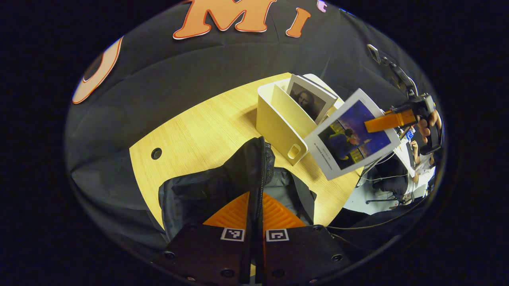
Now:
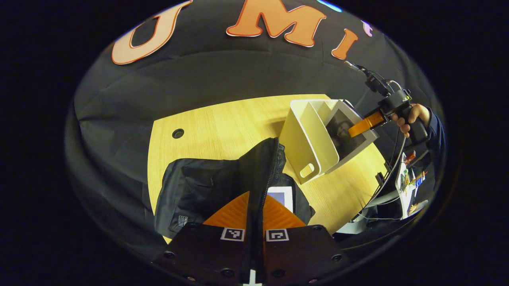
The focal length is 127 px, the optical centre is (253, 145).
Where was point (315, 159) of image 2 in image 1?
[298, 138]
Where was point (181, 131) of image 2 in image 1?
[158, 150]
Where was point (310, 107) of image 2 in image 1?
[278, 89]
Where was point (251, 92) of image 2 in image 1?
[213, 90]
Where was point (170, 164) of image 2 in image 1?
[160, 187]
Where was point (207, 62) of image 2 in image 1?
[161, 72]
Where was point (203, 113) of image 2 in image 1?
[173, 124]
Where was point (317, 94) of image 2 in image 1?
[281, 74]
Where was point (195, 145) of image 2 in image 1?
[177, 160]
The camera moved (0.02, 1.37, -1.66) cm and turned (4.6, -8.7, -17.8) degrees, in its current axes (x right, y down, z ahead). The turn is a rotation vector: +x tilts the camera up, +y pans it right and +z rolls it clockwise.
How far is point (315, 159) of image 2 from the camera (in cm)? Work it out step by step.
Same point in image 1: (298, 138)
Lens distortion: too large to triangulate
Estimated depth: about 30.3 cm
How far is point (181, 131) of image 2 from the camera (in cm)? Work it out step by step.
Same point in image 1: (158, 150)
Lens distortion: too large to triangulate
Estimated depth: about 49.2 cm
